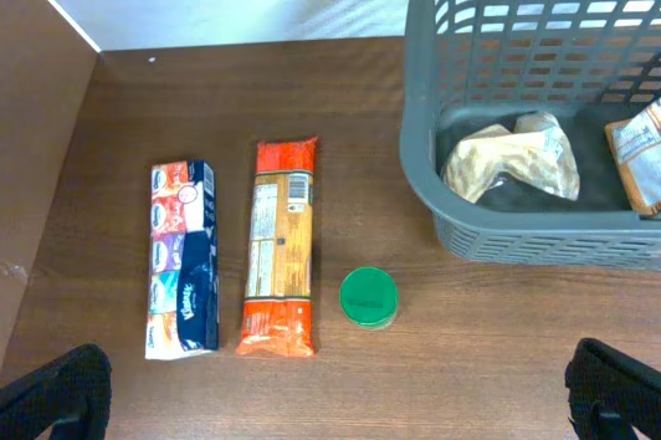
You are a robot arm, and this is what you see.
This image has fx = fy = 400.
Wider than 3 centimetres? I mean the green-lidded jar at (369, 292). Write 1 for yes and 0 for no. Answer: 1
